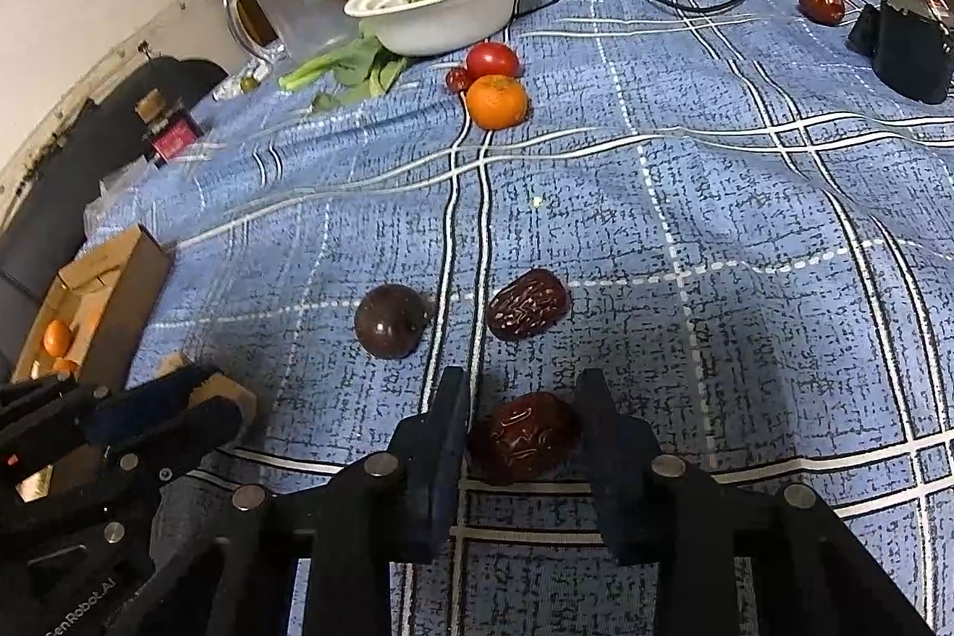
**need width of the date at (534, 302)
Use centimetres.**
approx. 1.9 cm

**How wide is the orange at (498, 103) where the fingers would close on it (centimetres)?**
approx. 3.3 cm

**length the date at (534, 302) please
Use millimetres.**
approx. 27 mm

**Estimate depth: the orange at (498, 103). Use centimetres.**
approx. 21.7 cm

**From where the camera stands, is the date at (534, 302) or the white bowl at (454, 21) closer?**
the date

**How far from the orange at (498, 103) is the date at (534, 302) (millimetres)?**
approx. 123 mm

